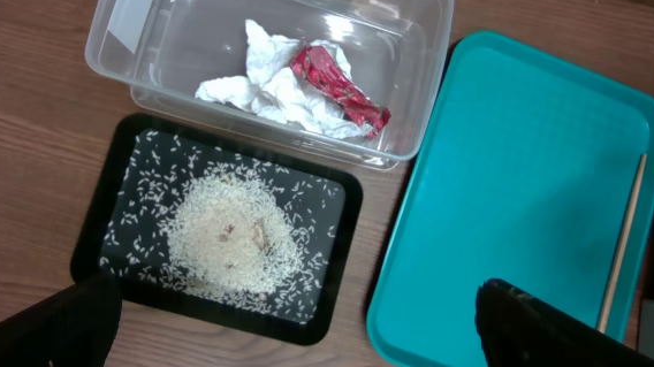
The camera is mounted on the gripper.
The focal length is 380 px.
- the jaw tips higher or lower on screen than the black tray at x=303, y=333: higher
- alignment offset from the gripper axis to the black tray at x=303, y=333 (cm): right: 0; down: 28
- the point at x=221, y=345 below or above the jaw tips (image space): below
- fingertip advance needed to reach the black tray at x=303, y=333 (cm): 22
